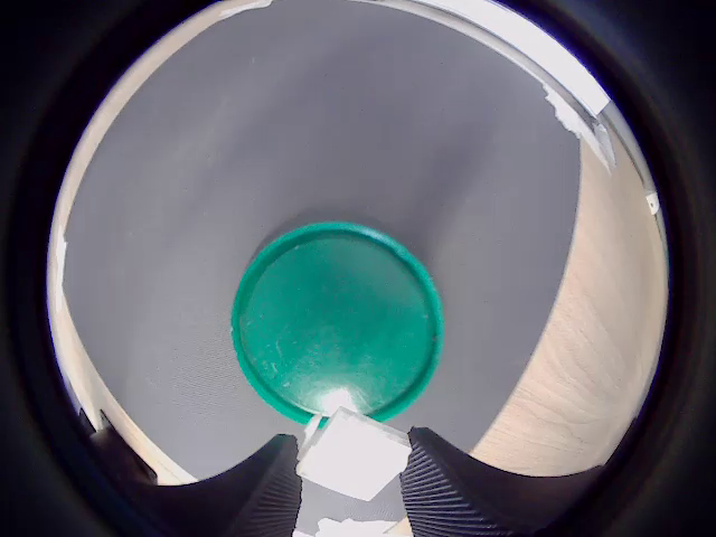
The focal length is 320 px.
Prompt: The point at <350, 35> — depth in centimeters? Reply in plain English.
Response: By my estimate, the point at <350, 35> is 15cm from the camera.

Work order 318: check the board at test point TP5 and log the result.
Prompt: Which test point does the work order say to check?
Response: TP5

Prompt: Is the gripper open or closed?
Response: Closed on a white object

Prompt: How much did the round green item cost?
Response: The photo can't tell me its price.

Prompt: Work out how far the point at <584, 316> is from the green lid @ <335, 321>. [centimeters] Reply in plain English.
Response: The green lid @ <335, 321> lies at a distance from the point at <584, 316> of about 15cm.

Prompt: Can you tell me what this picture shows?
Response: A wrist camera looks down past dark ribbed gripper fingers with a small white block between them, above a round green dish or lid on a grey surface.

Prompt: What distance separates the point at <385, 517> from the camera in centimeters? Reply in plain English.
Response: The photo places the point at <385, 517> at a depth of 12cm.

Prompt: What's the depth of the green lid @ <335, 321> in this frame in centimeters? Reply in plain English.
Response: The green lid @ <335, 321> appears at a camera distance of 13cm.

